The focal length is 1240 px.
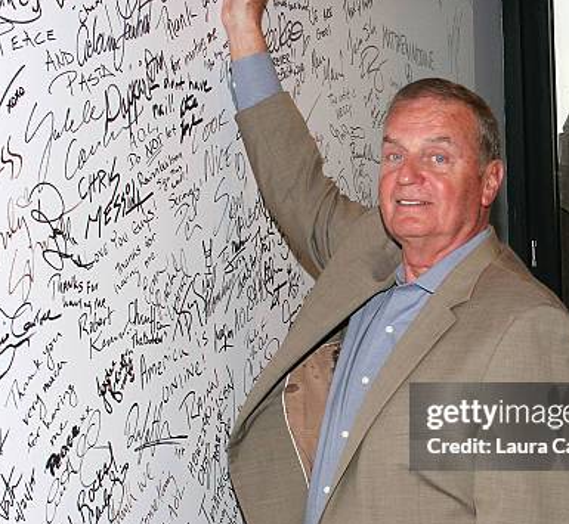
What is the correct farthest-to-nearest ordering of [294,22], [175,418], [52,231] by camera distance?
[294,22] > [175,418] > [52,231]

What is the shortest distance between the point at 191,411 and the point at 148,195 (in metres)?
0.33

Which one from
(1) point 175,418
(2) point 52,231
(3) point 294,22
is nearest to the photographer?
(2) point 52,231

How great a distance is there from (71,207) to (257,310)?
581 mm

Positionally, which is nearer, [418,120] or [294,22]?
[418,120]

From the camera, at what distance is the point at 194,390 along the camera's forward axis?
1838mm

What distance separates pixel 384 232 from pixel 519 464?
1.67ft

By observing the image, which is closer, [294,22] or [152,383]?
[152,383]

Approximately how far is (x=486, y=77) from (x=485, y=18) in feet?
0.57

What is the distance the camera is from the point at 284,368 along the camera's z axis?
1837 millimetres

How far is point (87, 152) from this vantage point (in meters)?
1.59

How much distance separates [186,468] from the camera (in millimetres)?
1811

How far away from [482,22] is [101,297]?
2048 mm

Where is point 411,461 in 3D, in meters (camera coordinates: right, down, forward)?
(0.17, 0.27, 1.67)

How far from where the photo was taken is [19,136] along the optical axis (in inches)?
57.4

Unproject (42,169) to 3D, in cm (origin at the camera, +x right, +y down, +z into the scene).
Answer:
(-29, -11, 150)

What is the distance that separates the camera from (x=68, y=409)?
60.2 inches

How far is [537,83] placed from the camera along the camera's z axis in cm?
350

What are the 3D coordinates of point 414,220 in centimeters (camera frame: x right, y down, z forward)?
(19, -6, 181)

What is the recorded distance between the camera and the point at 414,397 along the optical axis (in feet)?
5.59

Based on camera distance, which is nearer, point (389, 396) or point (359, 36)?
point (389, 396)

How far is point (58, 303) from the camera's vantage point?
1.51 m

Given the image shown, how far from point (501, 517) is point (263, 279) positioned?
2.19 feet
